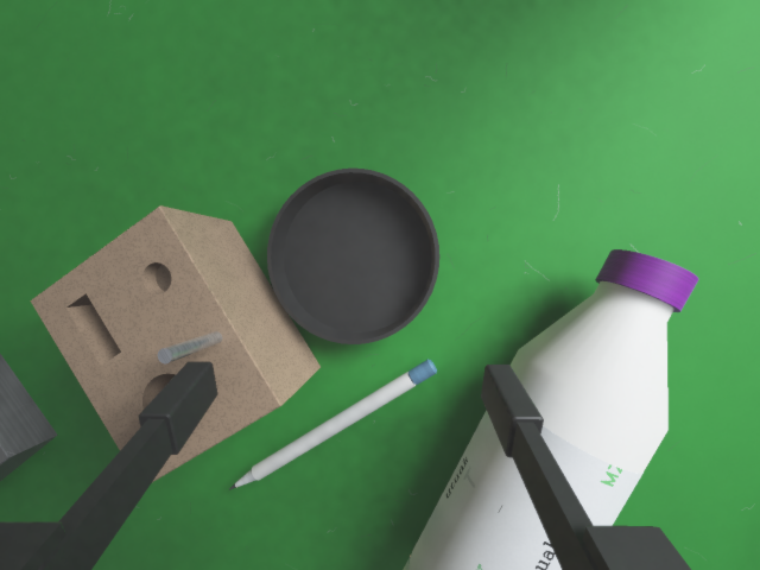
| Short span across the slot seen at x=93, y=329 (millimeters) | 11 |
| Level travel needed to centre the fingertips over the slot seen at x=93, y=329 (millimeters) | 108 |
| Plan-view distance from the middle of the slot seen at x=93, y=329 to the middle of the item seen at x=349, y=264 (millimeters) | 104 |
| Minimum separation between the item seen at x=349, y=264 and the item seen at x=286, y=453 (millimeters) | 22 |
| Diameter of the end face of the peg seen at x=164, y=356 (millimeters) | 5 |
